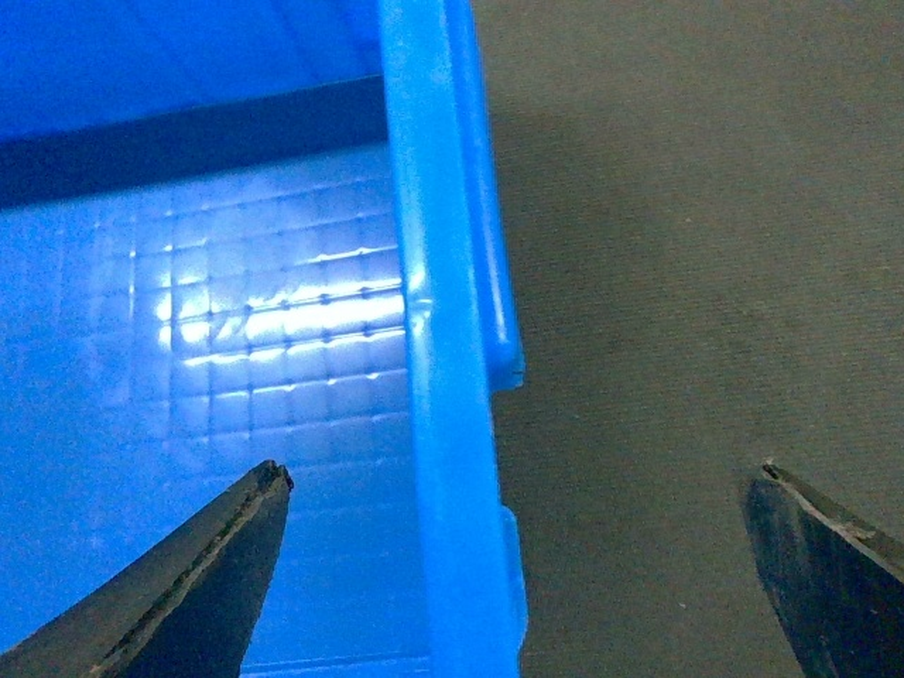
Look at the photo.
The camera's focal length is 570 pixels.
how far do the fingers have to go forward to get to the blue crate
[cm] Just the number.
20.2
Left or right: where is the blue crate relative to the jaws?
left
